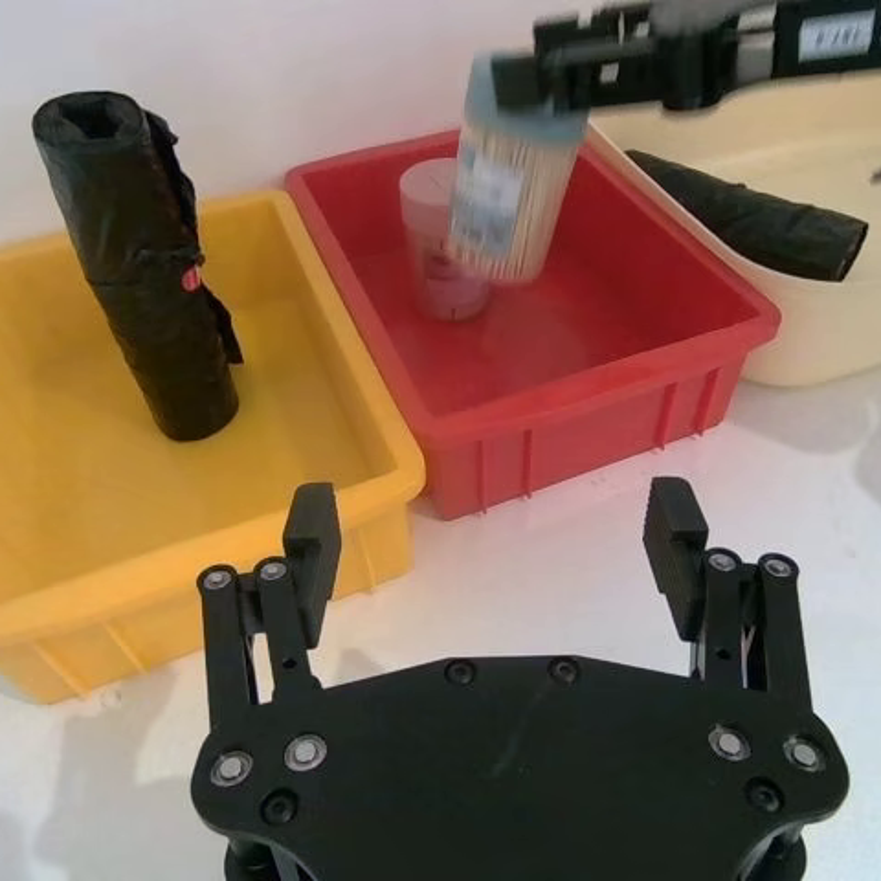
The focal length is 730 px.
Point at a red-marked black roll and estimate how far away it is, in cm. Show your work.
Location: (144, 278)
Opposite edges: (89, 91), (208, 435)
Size in the image = sqrt((208 - 89)^2 + (435 - 91)^2) = 364 px
True size: about 16.7 cm
Depth = focal length * true size / size in the image = 730 * 16.7 / 364 = 33.5 cm
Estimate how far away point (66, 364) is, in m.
0.425
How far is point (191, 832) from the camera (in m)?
0.244
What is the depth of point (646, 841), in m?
0.092
